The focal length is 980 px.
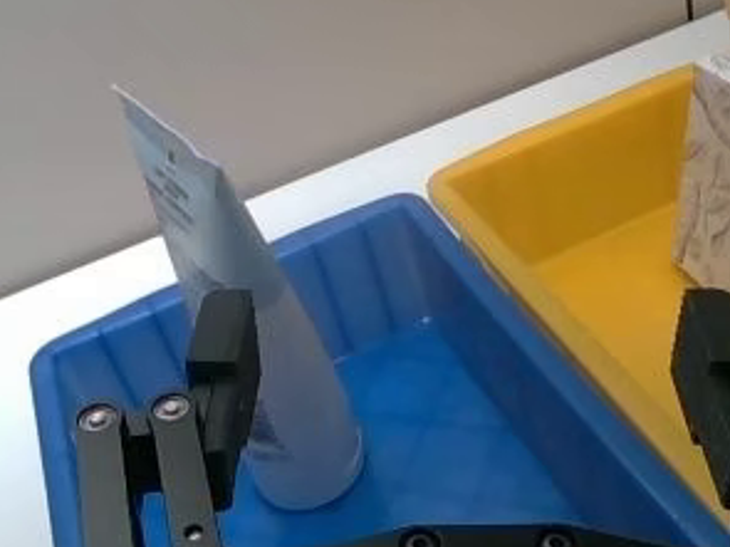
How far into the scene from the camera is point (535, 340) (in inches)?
13.45

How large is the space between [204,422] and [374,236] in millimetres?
264

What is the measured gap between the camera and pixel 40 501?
431 mm

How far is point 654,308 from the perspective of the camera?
1.392ft

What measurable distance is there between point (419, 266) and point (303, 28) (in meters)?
0.17

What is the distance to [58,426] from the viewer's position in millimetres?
378

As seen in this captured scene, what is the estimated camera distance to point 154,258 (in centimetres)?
53.5

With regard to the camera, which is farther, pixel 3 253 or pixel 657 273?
pixel 3 253

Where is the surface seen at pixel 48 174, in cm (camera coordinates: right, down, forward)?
(-16.3, -5.2, 51.1)

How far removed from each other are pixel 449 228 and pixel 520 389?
81 millimetres

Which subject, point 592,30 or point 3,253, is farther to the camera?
point 592,30

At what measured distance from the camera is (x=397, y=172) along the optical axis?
55.7cm

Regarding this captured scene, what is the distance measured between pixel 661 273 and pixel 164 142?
25.2 centimetres

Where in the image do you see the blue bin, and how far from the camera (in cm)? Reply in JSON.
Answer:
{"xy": [471, 431], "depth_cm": 39.1}

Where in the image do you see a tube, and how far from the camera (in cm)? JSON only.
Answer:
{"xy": [214, 226], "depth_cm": 28.0}

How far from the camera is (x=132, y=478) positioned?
0.503ft

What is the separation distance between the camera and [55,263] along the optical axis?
543mm

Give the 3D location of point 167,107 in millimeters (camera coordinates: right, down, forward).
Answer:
(-103, -88, 515)

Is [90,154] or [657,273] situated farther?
[90,154]
